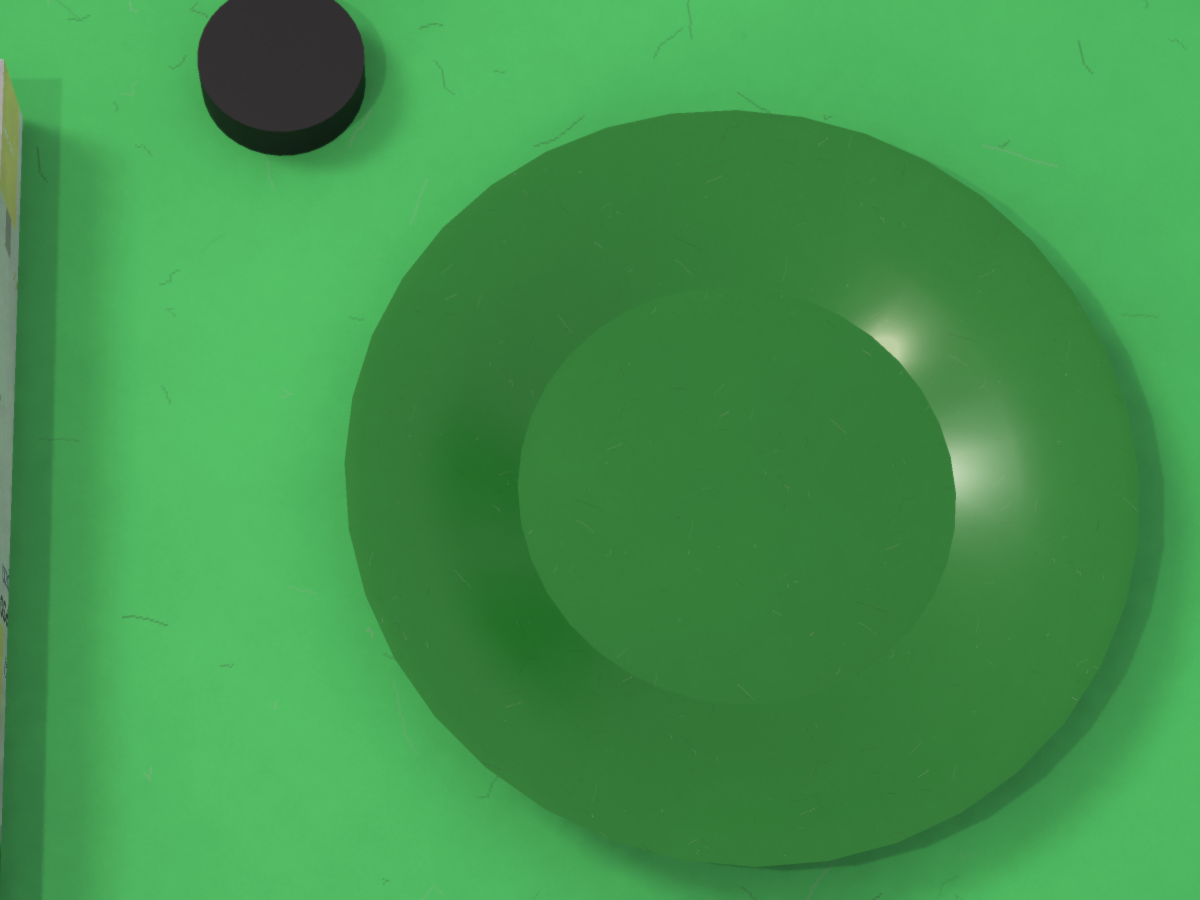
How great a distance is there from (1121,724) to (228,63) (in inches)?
9.58

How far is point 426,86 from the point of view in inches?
23.32

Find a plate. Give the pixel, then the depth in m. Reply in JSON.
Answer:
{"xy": [742, 488], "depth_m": 0.561}

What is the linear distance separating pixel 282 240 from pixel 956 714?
0.181 meters

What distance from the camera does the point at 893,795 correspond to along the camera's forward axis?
1.733ft

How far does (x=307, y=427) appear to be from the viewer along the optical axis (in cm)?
56.3

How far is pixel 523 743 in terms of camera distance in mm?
527

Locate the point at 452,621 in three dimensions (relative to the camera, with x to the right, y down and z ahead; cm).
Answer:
(-3.1, 3.6, 53.6)

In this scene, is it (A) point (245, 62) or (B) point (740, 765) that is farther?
(A) point (245, 62)

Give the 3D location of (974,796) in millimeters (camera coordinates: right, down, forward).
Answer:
(76, 71, 527)

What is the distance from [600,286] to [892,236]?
0.066 meters

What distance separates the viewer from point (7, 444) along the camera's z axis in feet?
1.800

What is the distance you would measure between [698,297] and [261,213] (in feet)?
0.326

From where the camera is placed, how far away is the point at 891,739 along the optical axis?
1.760ft

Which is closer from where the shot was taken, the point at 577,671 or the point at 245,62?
the point at 577,671

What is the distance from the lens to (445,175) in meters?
0.585

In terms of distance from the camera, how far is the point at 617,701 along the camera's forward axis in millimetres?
539
